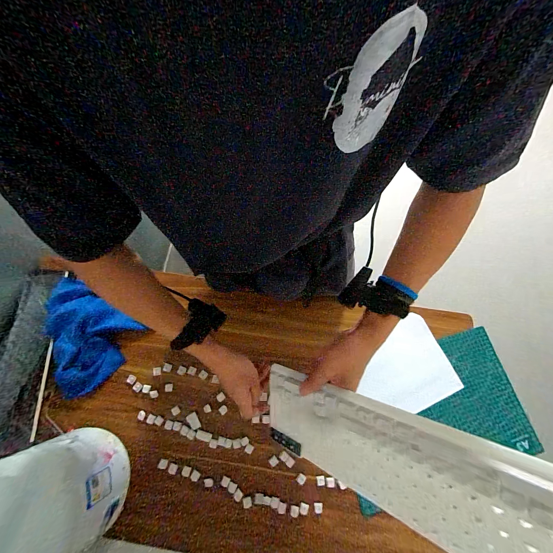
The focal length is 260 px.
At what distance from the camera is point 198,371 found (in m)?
0.641

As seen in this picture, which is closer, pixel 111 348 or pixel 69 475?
pixel 69 475

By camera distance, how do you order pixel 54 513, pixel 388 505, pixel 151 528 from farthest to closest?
1. pixel 151 528
2. pixel 54 513
3. pixel 388 505

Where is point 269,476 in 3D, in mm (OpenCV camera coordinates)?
(-15, 458, 589)

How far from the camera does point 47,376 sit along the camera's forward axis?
620 millimetres

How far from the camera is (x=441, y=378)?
0.620 m

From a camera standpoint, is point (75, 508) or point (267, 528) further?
point (267, 528)

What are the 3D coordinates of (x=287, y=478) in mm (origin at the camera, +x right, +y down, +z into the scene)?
(25, 462, 587)

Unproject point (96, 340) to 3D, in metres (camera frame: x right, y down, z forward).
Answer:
(-0.462, 0.165, 0.661)

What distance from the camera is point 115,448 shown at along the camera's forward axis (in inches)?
22.13

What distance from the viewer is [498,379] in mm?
629

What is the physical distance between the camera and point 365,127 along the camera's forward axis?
0.210 metres

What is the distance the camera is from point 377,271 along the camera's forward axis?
0.403 metres

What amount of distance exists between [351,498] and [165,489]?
0.408 meters

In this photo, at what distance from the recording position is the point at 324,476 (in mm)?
580

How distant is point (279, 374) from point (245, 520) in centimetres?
38.4

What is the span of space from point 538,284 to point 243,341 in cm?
82.3

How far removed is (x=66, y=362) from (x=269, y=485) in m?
0.569

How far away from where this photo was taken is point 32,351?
2.279 ft

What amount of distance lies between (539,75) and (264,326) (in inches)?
16.71

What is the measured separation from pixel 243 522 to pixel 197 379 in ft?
1.019

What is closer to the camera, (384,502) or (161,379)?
(384,502)

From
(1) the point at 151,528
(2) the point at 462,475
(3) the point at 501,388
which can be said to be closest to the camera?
(2) the point at 462,475
